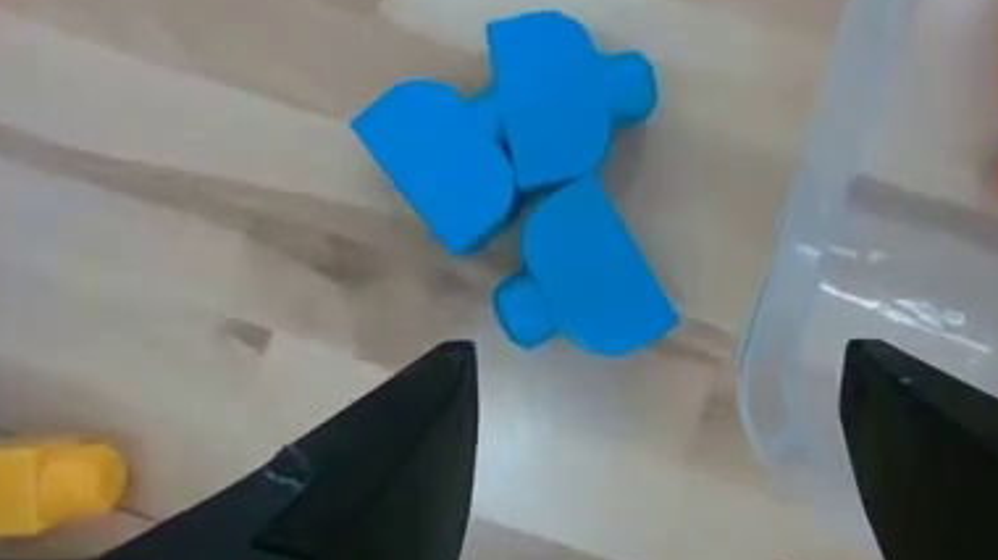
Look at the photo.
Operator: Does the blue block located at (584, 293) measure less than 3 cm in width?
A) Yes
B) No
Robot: B
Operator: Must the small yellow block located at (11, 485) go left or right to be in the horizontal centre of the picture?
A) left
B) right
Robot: B
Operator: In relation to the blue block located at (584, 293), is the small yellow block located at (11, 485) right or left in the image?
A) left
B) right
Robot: A
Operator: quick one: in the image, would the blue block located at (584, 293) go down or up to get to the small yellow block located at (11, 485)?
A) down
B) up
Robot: A
